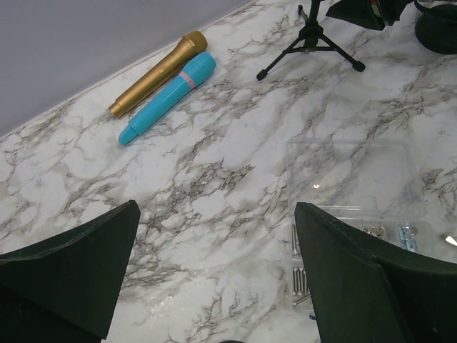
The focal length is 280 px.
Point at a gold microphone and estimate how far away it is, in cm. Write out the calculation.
Location: (193, 44)
Opposite edges: (111, 112), (203, 35)
Size in pixels = √((203 - 111)² + (112 - 35)²) = 120 px
Physical size ≈ 23.1 cm
Distance from the camera = focal length · physical size / size in pixels = 280 · 23.1 / 120 = 53.9 cm
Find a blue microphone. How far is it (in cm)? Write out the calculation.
Location: (198, 69)
Opposite edges: (123, 144), (212, 56)
Size in pixels = √((212 - 123)² + (144 - 56)²) = 125 px
Physical size ≈ 23.4 cm
Distance from the camera = focal length · physical size / size in pixels = 280 · 23.4 / 125 = 52.4 cm
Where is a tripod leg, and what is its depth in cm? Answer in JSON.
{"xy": [358, 64], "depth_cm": 51.8}
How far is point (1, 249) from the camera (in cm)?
48.5
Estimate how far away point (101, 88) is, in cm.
57.7
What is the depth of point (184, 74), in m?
0.52
